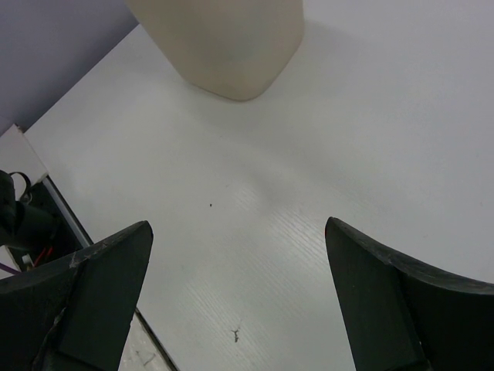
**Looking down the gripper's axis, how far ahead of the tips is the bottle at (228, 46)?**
27.3 centimeters from the fingertips.

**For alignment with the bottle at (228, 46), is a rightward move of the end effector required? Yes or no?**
No.

